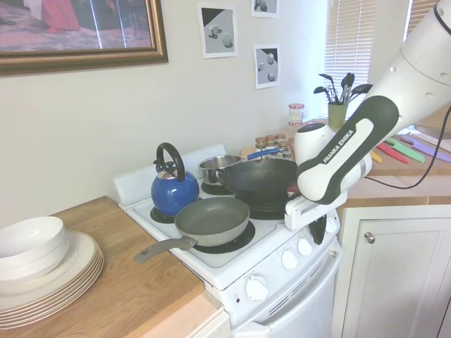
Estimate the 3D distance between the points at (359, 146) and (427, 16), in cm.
19.7
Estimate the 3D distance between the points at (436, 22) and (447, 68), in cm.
6.1
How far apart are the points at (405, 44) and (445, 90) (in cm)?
8.8
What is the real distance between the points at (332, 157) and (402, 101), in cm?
14.0
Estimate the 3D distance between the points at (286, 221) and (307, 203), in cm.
7.1
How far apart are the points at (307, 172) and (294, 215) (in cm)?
17.6
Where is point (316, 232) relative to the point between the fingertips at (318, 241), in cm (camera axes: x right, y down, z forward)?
-1.7, -3.2, -3.4
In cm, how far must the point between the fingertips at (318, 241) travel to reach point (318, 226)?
6.6
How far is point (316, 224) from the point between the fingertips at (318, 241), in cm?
7.3
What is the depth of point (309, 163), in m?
0.553
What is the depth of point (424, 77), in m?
0.391
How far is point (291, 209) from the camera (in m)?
0.691
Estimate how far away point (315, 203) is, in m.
0.721
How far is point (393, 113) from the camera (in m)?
0.416
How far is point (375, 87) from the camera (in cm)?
44.4
